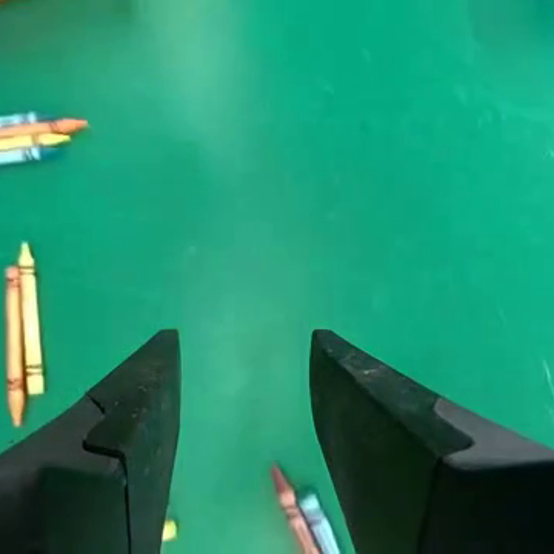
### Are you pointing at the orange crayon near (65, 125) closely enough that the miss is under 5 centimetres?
No.

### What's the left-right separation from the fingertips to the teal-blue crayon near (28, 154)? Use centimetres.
Left 12.7 centimetres.

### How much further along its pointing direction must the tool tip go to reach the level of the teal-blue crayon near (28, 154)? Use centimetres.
23.6 centimetres.

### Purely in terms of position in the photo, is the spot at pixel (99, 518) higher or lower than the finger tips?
Lower.

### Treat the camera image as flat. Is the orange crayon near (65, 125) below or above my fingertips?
Above.

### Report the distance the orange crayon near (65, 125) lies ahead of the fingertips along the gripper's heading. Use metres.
0.243 metres.

